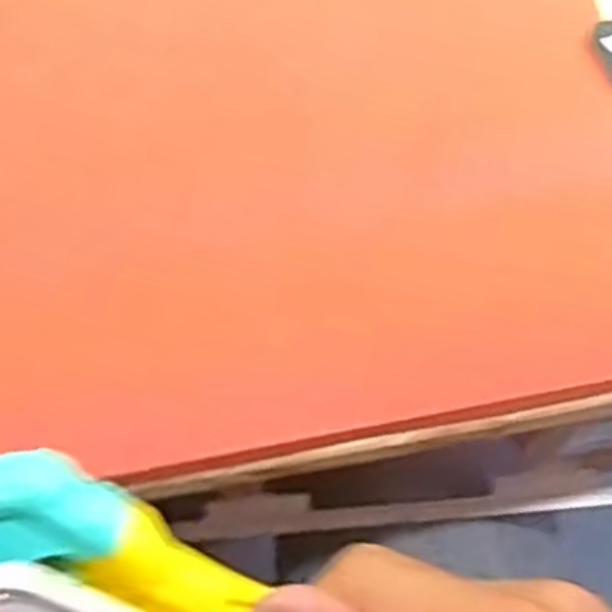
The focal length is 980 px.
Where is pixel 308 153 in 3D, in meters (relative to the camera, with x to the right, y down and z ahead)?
(0.001, -0.052, 0.333)

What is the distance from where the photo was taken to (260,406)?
30.8 cm

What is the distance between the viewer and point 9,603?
206mm

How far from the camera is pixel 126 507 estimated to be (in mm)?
219

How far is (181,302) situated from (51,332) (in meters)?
0.041

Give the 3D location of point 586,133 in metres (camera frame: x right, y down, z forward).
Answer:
(0.099, -0.060, 0.336)

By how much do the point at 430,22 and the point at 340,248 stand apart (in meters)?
0.097

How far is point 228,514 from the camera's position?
0.438 metres

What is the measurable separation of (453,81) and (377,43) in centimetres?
3.2

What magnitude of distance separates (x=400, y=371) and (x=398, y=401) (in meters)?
0.010

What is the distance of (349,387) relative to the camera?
311 mm

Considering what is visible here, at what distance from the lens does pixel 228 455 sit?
30.3 centimetres

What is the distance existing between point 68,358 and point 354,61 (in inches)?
5.60

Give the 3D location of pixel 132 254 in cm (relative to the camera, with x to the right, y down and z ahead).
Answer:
(-5.5, -1.7, 32.0)

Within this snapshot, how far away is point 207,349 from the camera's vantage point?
1.026ft

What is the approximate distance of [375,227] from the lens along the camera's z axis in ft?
1.077

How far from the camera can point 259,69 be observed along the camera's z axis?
34.6cm
